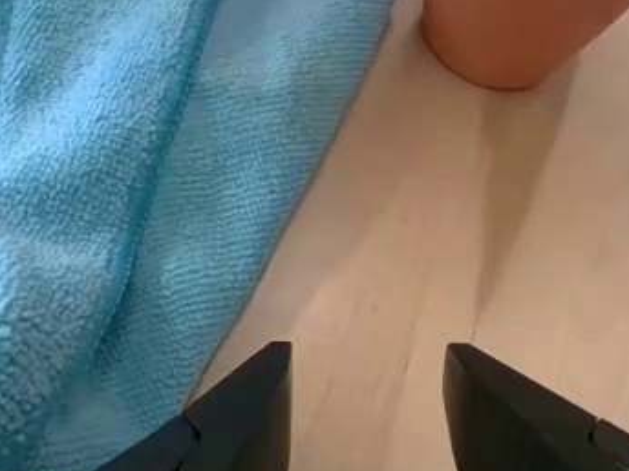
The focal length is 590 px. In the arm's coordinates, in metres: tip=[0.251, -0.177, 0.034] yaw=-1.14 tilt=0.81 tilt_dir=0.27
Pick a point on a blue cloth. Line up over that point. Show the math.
Blue cloth: at (10, 174)
Where the gripper would land: (332, 423)
Gap right in the picture ~ -0.081 m
Gap up in the picture ~ 0.049 m
Picture right, in the arm's axes = (cos(yaw), sin(yaw)) = (cos(-1.14), sin(-1.14)) = (0.418, -0.909)
Picture up, in the arm's axes = (-sin(yaw), cos(yaw)) = (0.909, 0.418)
Move = gap right * picture right + gap up * picture up = -0.081 * (0.418, -0.909) + 0.049 * (0.909, 0.418) = (0.011, 0.094) m
New position = tip + move = (0.251, -0.177) + (0.011, 0.094) = (0.262, -0.083) m
Distance to move = sqrt(0.011**2 + 0.094**2) = 0.095 m
Already lined up (within 0.02 m)? 0.095 >= 0.02, so no
